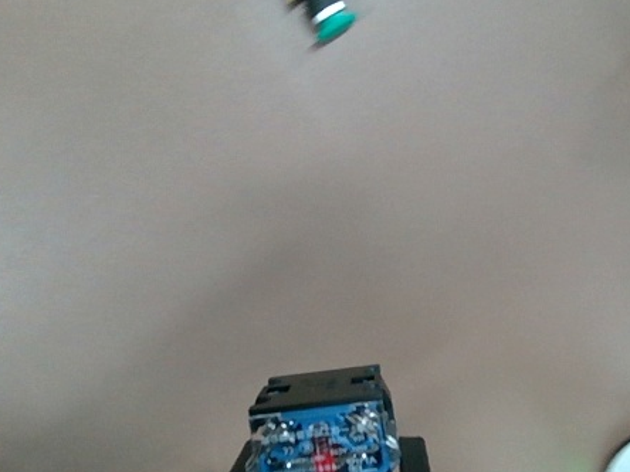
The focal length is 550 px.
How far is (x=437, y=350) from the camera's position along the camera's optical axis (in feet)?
1.830

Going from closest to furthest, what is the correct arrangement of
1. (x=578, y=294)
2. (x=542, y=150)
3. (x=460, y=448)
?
(x=542, y=150)
(x=578, y=294)
(x=460, y=448)

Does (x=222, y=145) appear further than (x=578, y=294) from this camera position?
No

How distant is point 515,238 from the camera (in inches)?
20.91

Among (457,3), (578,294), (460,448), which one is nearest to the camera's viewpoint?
(457,3)

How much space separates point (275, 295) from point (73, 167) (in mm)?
212

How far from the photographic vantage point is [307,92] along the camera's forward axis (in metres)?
0.494

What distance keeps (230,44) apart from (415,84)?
16.3 cm

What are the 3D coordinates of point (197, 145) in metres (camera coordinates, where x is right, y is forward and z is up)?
(-0.102, 0.502, 0.079)

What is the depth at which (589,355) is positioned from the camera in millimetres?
566

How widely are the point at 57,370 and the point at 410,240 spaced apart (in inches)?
14.39

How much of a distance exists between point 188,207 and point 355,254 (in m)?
0.161

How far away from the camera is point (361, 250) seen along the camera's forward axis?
53.0 centimetres

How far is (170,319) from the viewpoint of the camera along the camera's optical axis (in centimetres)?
54.1

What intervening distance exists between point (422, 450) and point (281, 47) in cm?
40.9

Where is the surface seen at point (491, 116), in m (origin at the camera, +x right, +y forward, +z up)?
(0.164, 0.503, 0.111)

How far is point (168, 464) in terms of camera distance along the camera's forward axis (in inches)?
22.78

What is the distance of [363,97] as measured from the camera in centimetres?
49.6

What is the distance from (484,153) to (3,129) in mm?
423

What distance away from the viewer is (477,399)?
0.574 m

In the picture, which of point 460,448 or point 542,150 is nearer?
point 542,150

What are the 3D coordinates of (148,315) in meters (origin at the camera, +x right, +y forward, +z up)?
(-0.158, 0.539, -0.077)

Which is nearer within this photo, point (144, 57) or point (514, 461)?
point (144, 57)
